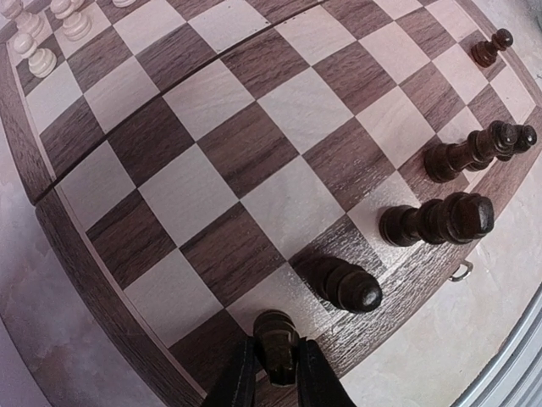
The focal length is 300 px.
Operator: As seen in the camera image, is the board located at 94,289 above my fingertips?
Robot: Yes.
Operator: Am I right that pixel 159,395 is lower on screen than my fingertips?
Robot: Yes.
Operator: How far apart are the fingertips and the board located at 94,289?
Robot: ~3.1 in.
